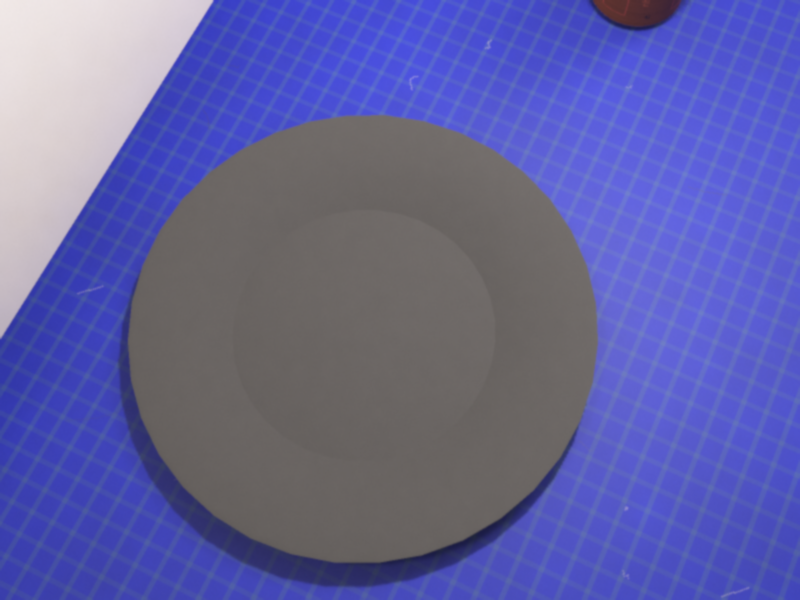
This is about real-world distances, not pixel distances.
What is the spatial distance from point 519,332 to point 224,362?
0.489ft

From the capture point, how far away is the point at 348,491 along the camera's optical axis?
494 mm

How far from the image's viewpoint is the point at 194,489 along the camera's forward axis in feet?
1.605

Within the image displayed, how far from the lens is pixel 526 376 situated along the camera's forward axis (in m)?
0.510

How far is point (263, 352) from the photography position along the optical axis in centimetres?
52.4

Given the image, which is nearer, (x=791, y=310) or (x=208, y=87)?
(x=791, y=310)

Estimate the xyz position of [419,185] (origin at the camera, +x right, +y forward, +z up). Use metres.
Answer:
(0.010, 0.547, 0.060)

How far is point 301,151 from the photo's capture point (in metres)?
0.550

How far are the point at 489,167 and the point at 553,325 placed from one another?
91mm

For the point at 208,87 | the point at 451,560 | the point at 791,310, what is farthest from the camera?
the point at 208,87

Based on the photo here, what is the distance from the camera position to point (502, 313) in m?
0.526

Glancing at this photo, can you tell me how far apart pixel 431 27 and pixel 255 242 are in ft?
0.536

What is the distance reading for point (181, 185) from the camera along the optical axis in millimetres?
561

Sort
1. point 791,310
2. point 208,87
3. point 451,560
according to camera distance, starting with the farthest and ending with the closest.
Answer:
point 208,87, point 791,310, point 451,560

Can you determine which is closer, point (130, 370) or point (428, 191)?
point (130, 370)

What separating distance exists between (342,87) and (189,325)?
0.528ft

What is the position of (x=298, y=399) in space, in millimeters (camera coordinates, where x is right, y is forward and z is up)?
(-50, 516, -49)

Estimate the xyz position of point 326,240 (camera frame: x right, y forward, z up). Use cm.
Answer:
(-3.9, 54.4, 3.1)

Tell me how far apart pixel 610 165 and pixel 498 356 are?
0.412 ft

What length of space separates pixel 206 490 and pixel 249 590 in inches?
2.02

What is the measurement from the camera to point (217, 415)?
20.01 inches

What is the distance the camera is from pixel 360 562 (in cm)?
47.6

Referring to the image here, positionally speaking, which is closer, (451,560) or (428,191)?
(451,560)
